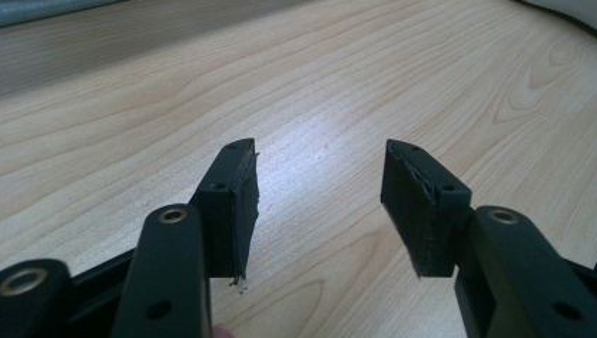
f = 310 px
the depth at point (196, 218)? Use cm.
That's 7.2 cm.
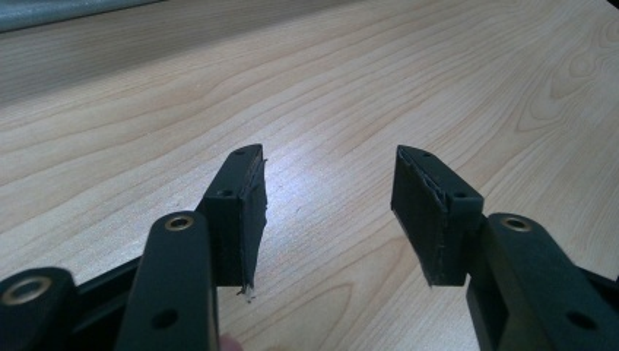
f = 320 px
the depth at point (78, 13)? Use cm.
That's 17.1 cm.
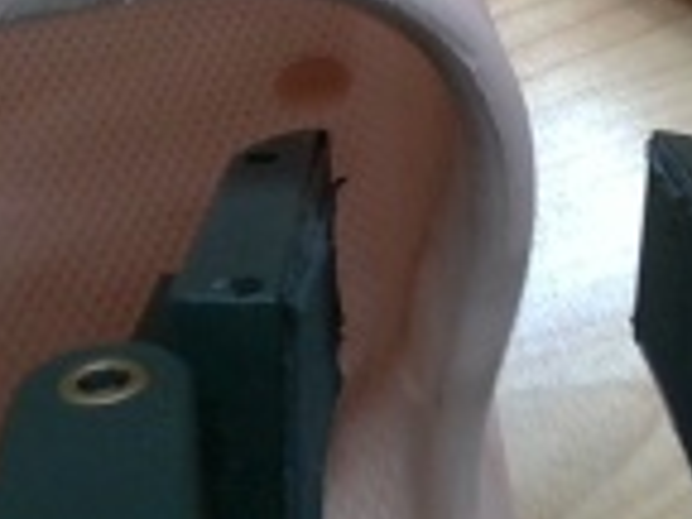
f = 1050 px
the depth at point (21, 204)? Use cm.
That's 13.2 cm.
